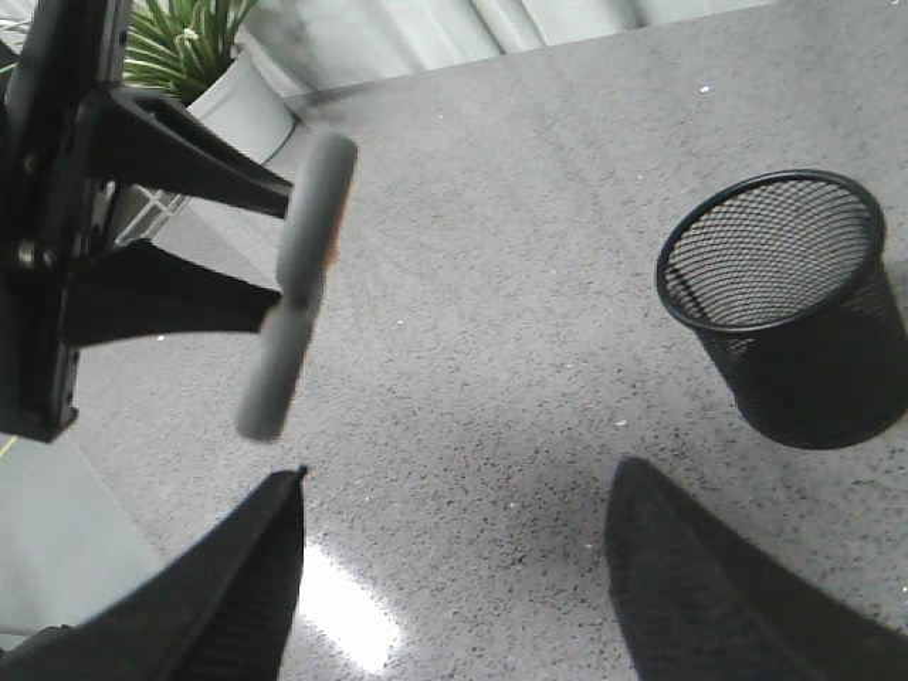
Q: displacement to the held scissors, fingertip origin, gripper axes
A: Approximately 3.8 cm left, 2.3 cm up and 5.7 cm forward.
